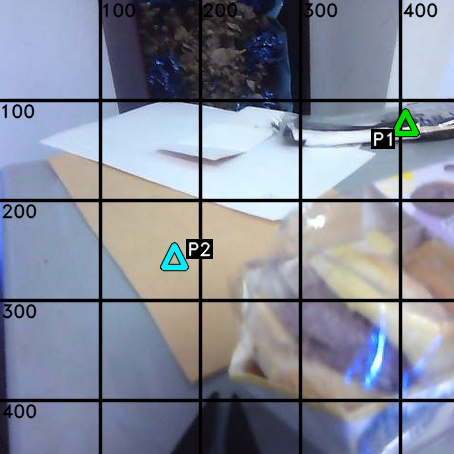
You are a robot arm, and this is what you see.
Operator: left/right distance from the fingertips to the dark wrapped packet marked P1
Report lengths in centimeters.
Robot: About 12.3 cm right, I think.
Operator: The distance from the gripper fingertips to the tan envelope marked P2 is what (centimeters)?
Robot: The gap is 12.7 cm.
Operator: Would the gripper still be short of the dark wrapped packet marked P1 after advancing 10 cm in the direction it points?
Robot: yes
